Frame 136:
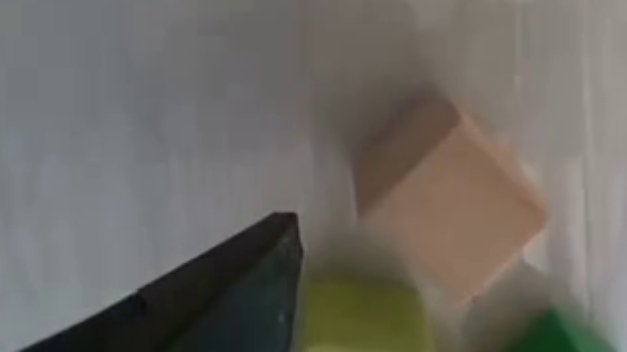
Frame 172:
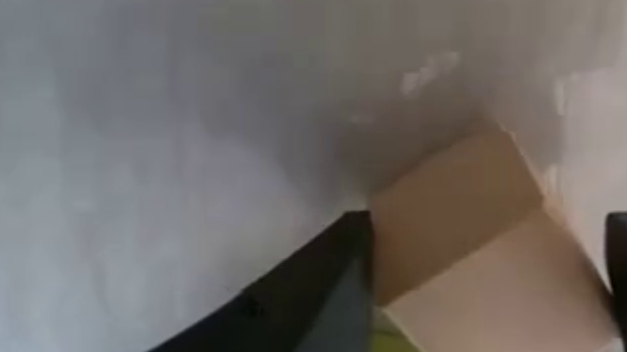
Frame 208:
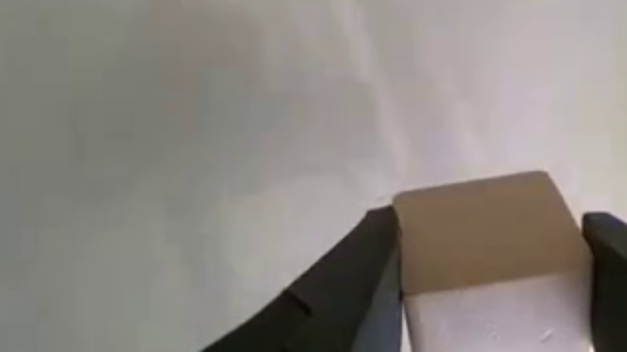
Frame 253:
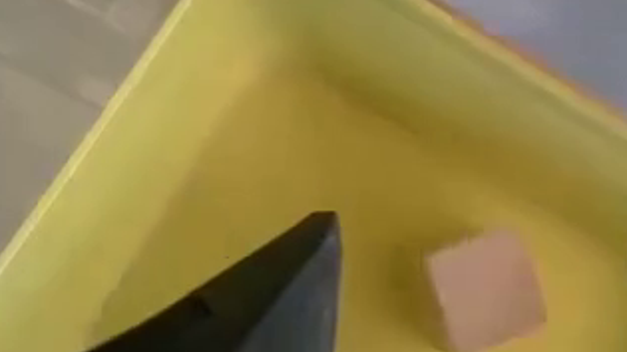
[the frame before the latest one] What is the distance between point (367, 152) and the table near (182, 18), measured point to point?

0.068 metres

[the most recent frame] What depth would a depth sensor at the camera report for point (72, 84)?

0.209 metres

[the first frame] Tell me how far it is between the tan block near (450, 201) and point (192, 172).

0.064 metres

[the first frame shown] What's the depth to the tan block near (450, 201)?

0.132 metres

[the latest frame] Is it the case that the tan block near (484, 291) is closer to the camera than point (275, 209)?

yes

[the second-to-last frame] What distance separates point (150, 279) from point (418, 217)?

0.120 metres

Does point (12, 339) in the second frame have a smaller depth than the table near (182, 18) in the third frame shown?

yes

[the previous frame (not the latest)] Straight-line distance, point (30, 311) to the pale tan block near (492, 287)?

0.154 metres

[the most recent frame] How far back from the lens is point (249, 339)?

0.070 metres

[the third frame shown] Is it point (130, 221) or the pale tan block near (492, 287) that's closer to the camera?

the pale tan block near (492, 287)

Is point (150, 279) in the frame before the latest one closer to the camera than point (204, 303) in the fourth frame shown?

no

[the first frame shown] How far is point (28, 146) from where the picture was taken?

0.159 metres

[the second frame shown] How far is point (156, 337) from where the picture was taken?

0.137 metres

